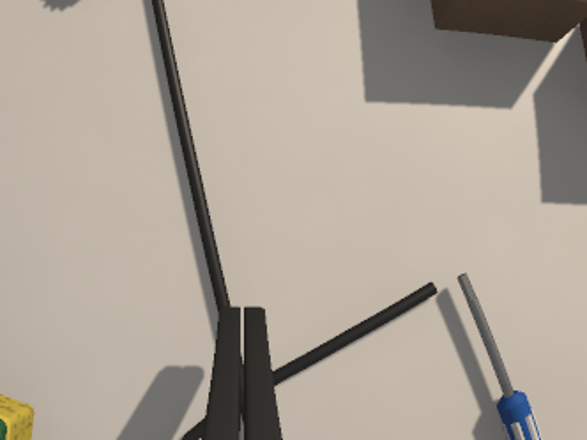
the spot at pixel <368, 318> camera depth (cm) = 17.4
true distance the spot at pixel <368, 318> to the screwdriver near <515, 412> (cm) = 7.0
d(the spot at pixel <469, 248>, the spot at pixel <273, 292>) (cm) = 7.8
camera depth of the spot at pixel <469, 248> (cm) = 18.3
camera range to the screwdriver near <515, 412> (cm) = 16.4
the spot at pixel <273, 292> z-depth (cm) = 17.7
